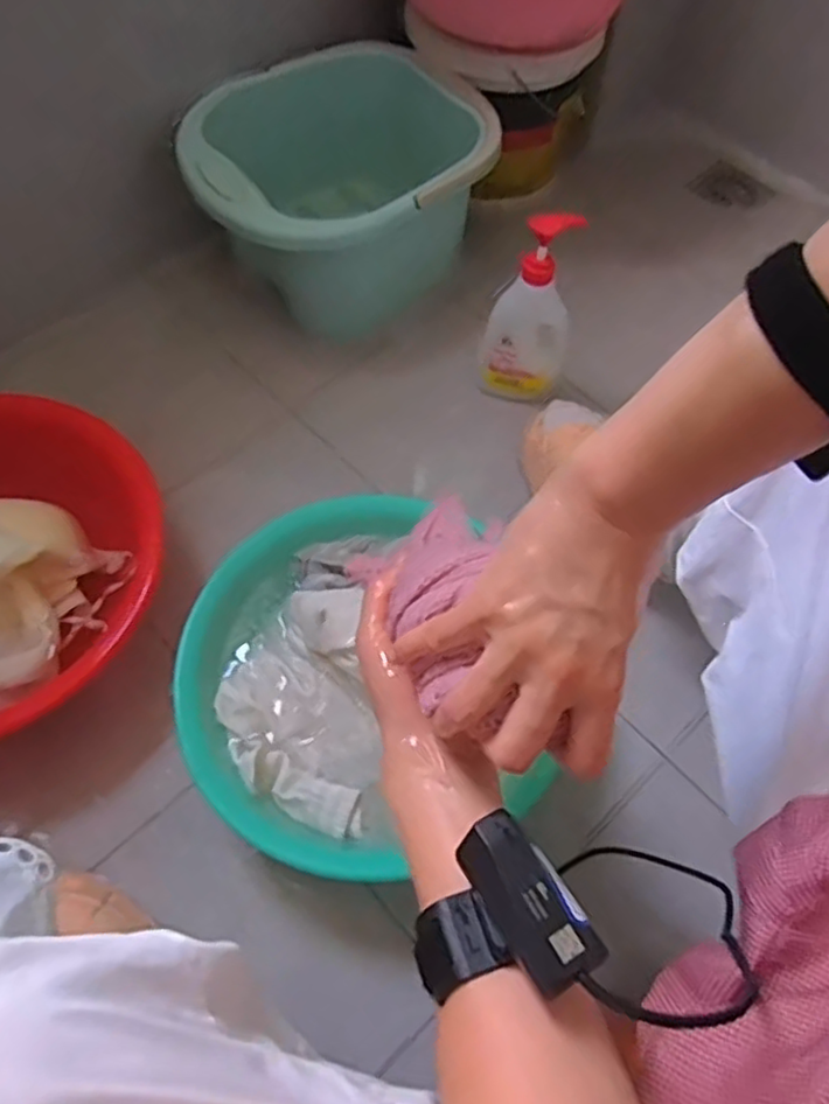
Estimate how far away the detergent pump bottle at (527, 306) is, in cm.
89.5
